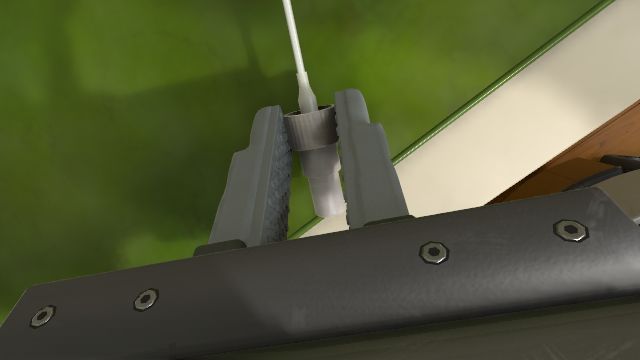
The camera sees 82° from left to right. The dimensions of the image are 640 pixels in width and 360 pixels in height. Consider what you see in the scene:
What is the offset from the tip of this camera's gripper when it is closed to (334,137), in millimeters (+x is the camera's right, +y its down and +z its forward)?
(9, 8, -10)

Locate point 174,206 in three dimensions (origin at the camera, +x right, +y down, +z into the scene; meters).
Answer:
(-0.079, 0.014, 0.202)

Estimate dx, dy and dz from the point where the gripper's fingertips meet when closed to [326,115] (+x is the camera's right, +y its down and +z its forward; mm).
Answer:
(5, 1, -13)

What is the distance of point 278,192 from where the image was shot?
0.372 feet

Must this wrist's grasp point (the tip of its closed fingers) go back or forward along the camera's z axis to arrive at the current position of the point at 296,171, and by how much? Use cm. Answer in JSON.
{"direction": "forward", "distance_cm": 4.0}

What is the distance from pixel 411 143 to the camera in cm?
18.1

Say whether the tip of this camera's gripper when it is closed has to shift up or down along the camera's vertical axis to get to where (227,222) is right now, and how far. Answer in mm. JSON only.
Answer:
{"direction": "down", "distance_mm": 36}

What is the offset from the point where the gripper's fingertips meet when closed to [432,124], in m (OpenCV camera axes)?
(0.057, -0.002, 0.028)

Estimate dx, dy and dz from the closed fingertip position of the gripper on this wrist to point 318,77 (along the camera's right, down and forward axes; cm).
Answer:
(0.2, -2.5, 2.9)

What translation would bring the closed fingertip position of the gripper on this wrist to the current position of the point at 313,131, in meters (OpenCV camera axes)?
(0.001, 0.007, -0.014)

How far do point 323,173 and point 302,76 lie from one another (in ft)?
0.124

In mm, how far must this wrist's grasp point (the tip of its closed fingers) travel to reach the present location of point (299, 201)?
56

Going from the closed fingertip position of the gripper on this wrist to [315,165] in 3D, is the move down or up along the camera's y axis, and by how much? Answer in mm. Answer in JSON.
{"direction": "down", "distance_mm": 19}

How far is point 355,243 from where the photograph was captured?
0.065 m

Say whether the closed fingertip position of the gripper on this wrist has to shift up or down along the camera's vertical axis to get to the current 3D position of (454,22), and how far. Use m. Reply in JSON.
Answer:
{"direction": "up", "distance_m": 0.047}

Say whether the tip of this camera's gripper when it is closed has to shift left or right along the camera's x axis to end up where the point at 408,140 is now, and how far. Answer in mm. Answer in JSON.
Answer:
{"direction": "right", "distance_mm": 46}

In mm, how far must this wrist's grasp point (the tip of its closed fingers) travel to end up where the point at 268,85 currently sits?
45

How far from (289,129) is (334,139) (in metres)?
0.018

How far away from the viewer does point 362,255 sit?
6.2 centimetres

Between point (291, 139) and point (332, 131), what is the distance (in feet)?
0.053
